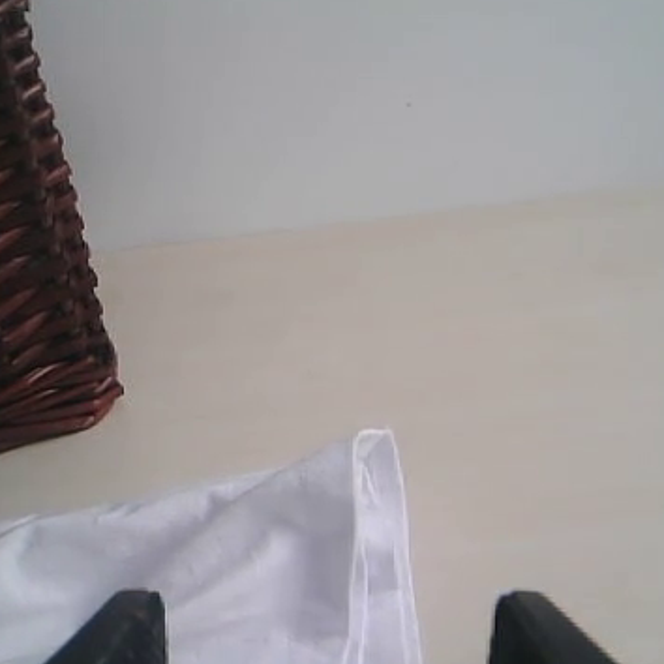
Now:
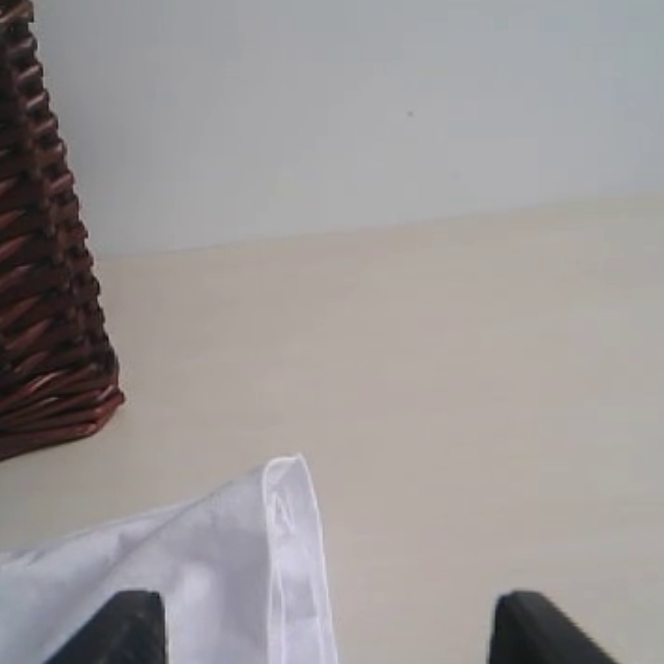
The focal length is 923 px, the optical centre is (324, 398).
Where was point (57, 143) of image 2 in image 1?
[53, 134]
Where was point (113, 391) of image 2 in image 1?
[111, 383]
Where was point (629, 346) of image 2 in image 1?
[627, 336]
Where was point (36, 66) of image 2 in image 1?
[32, 56]
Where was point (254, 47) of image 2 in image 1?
[251, 38]
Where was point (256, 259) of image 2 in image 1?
[253, 251]
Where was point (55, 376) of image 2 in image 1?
[53, 368]
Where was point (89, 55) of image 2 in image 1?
[85, 46]
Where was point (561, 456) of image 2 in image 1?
[560, 447]
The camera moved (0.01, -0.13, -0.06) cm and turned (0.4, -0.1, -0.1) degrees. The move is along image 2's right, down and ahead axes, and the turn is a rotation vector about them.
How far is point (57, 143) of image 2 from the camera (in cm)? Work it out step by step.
Same point in image 1: (53, 134)
Lens distortion: small
Without the rotation = (53, 134) rotated by (-0.4, 0.1, 0.1) degrees = (56, 141)
Parallax in y = 141 − 143 = -2 px, too small to triangulate
Depth ≈ 43.1 cm
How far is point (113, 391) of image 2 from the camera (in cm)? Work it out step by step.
Same point in image 1: (111, 383)
Lens distortion: small
Without the rotation = (111, 383) rotated by (-0.4, 0.1, 0.1) degrees = (113, 389)
Parallax in y = 389 − 391 = -2 px, too small to triangulate
Depth ≈ 49.6 cm
